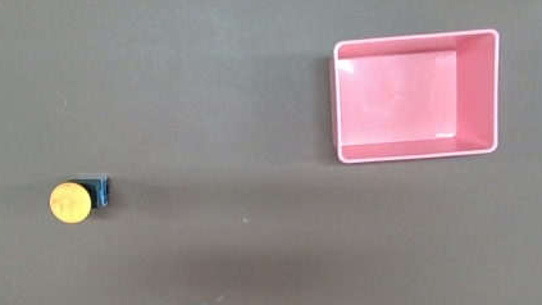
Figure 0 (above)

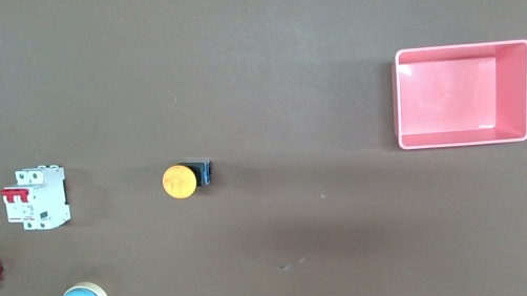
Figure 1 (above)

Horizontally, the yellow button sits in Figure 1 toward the left.
